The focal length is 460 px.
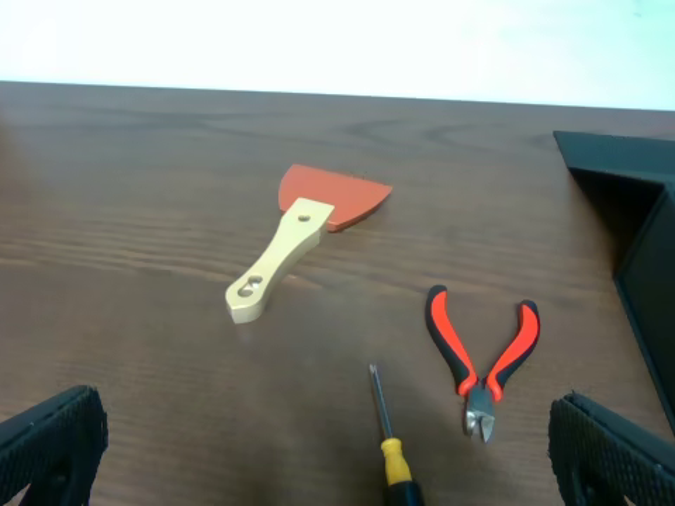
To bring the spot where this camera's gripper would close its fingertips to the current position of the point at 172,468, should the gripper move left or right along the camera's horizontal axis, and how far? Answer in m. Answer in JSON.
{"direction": "left", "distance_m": 0.082}

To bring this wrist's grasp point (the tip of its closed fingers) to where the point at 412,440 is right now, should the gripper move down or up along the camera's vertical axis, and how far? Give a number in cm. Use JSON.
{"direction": "down", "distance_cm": 6.6}

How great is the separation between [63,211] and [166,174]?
0.097 meters

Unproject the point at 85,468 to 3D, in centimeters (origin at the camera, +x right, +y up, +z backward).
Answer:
(-4.9, -4.2, -8.8)

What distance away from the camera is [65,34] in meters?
0.589

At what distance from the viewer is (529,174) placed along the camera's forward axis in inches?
17.63

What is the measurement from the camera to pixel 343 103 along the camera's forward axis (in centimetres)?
57.4

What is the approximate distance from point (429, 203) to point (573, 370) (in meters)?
0.186

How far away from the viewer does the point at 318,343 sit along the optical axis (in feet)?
0.958

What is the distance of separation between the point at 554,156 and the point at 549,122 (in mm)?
79

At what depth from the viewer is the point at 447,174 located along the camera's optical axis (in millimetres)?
446

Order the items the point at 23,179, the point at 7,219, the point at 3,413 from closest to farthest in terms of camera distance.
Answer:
the point at 3,413 → the point at 7,219 → the point at 23,179

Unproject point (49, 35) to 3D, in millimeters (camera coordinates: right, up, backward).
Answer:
(-381, 288, -593)

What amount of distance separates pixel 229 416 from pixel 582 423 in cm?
20.7

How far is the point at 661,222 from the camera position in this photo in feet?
0.941

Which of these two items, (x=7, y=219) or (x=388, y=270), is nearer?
(x=388, y=270)

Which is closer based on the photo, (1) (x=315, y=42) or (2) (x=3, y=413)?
(2) (x=3, y=413)

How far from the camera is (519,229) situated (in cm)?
38.2

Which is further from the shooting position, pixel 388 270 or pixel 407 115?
pixel 407 115

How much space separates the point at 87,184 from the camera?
43.0 cm

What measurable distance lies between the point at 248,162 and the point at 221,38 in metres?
0.215

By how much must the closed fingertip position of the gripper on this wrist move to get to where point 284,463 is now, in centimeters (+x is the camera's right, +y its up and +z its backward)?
(-2.4, -7.4, -13.8)

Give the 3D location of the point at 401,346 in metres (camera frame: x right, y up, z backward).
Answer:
(0.040, -0.059, -0.291)

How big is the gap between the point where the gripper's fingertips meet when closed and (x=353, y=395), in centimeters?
17.6

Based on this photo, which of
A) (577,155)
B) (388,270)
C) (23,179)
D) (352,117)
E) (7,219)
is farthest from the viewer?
(352,117)

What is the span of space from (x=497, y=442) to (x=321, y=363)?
0.352 feet

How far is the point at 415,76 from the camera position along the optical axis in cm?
57.5
